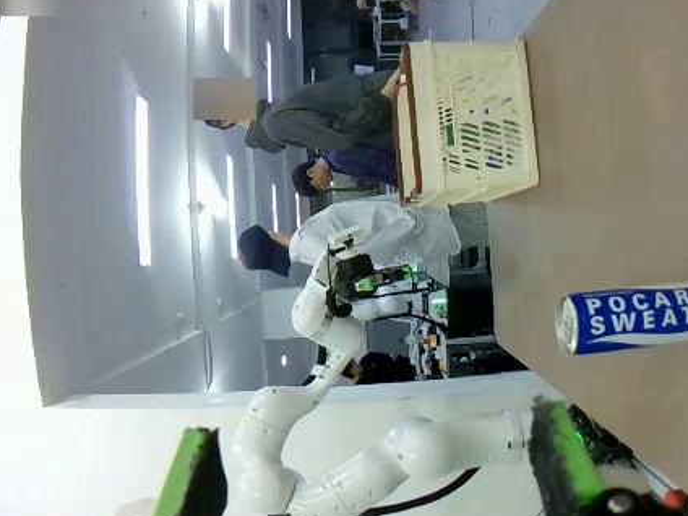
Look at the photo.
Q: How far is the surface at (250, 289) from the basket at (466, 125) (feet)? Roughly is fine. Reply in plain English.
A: The estimated distance from the basket at (466, 125) to the surface at (250, 289) is 15 ft.
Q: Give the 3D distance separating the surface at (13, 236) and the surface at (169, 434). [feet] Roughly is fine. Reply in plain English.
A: The surface at (13, 236) and the surface at (169, 434) sit about 3 ft from each other.
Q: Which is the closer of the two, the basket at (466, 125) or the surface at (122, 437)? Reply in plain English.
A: Of the surface at (122, 437) and the basket at (466, 125), the one nearer the lens is the basket at (466, 125).
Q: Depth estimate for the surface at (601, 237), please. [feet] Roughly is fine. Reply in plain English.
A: In this image, the depth of the surface at (601, 237) is roughly 2 ft.
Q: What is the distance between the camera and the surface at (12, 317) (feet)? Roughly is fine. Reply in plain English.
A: Measured from the camera, the surface at (12, 317) is 7 ft away.
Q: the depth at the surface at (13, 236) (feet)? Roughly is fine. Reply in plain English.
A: The surface at (13, 236) is at a depth of 7 ft.
